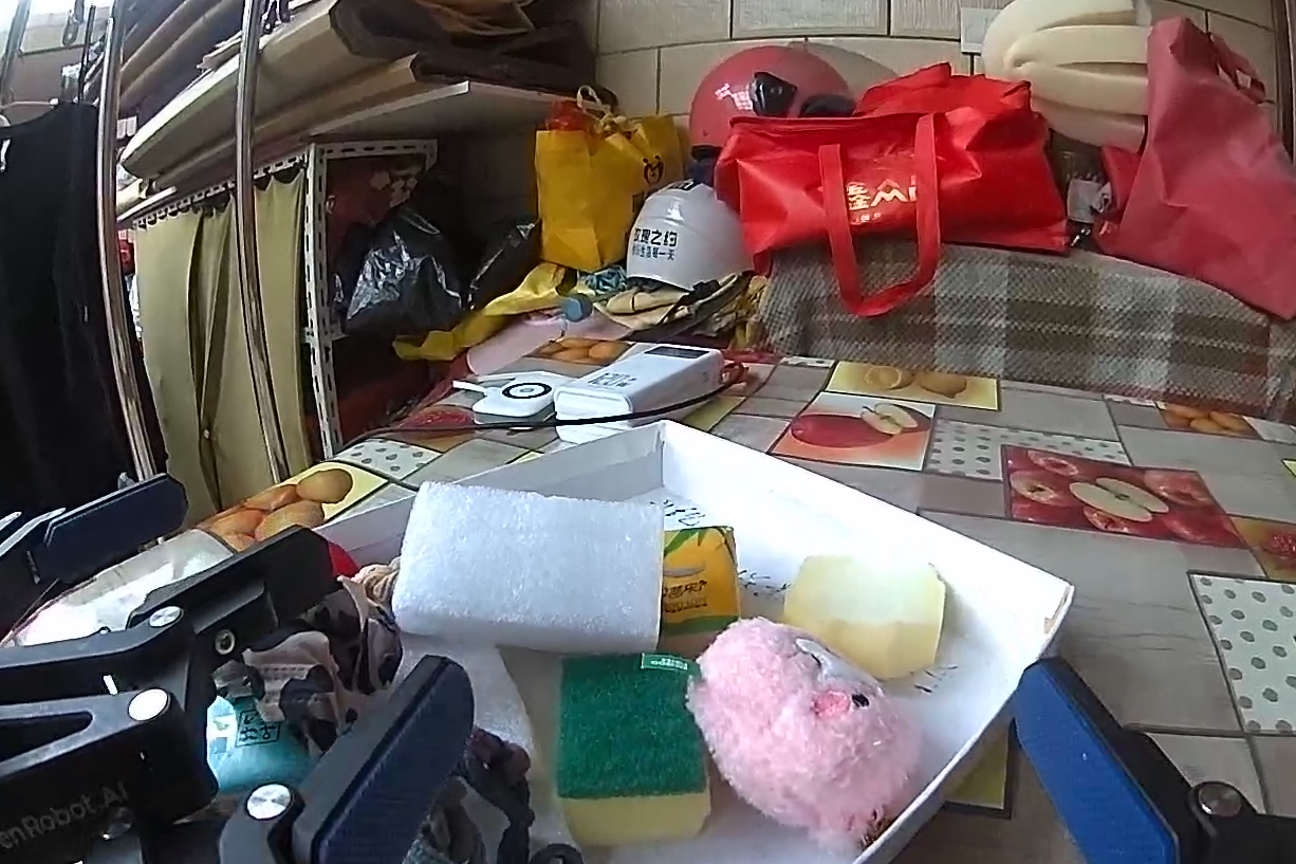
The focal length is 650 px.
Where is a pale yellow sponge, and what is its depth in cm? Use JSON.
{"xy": [868, 613], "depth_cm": 23.3}
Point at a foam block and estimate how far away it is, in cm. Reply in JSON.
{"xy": [530, 566], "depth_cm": 20.1}
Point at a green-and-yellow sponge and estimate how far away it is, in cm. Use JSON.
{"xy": [630, 751], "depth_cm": 16.5}
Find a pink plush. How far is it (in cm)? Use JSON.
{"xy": [804, 735], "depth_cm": 15.3}
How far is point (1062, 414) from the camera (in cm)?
51.7
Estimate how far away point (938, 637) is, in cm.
23.3
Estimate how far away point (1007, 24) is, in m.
0.615
